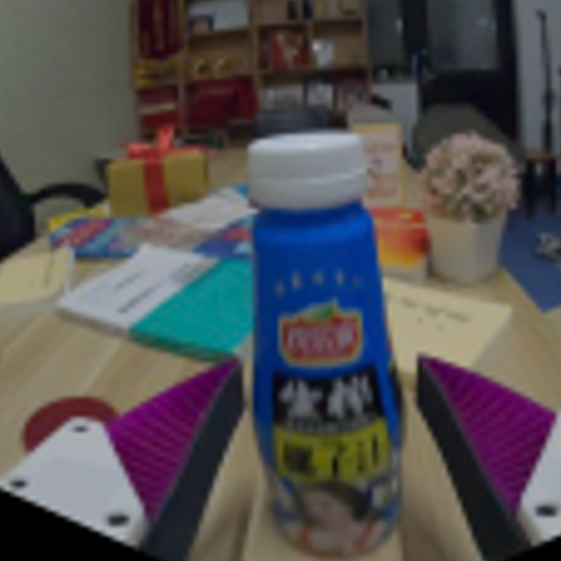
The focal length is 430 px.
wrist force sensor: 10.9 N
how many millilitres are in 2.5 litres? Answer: 2.5 litres is 2500 millilitres.
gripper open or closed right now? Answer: Open, jaws apart
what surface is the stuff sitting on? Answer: A light wood table
Let me know the depth of the wooden table at <52, 399>. In m, please. Reply in plain English. Answer: Its depth is about 0.35 m.
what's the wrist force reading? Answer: The wrist force sensor reads 10.9 N.
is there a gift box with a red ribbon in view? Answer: Yes, there's a gold one with a red bow toward the back left.
